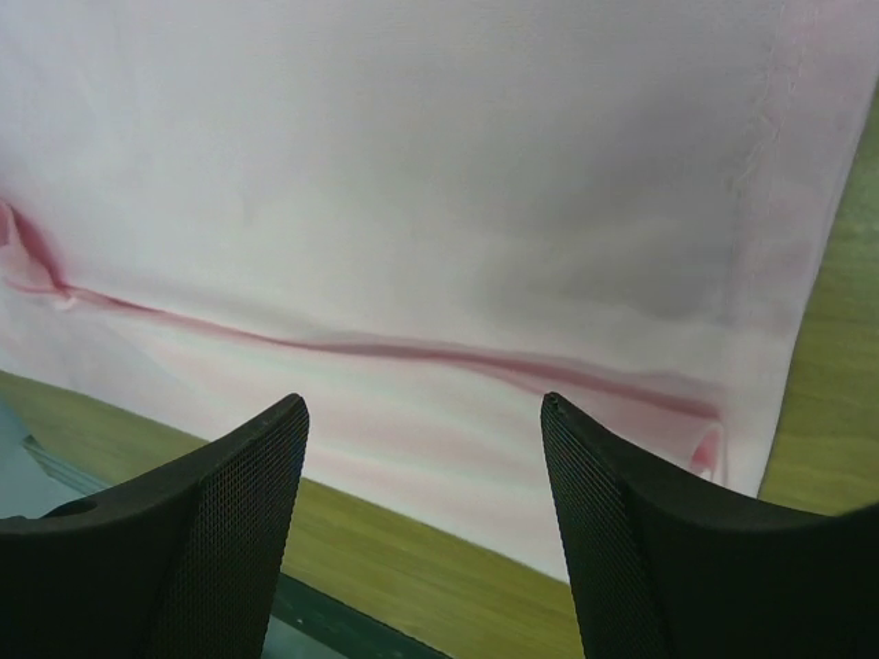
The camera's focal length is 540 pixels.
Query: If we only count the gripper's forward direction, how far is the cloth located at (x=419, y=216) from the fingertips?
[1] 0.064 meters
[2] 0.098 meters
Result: 1
